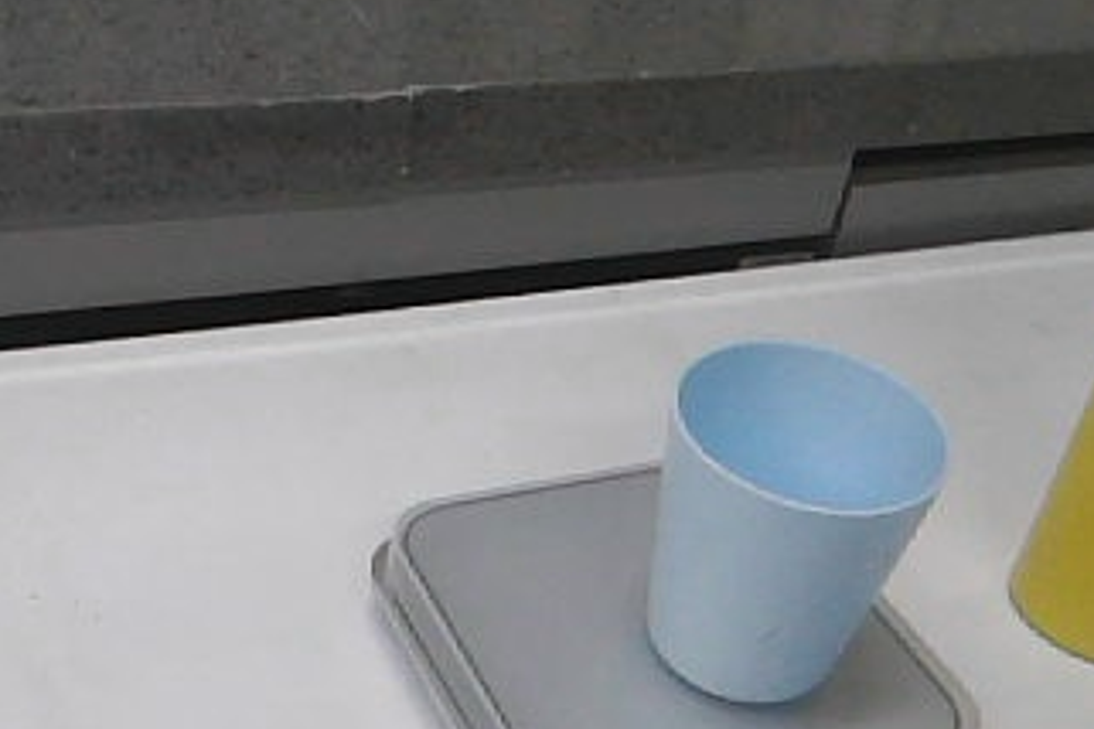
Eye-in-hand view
Would rotating the camera to the right push the cup further from the centre of view? Answer: no
To back away from the cup, should the gripper move toward the left or right side of the image? Answer: left
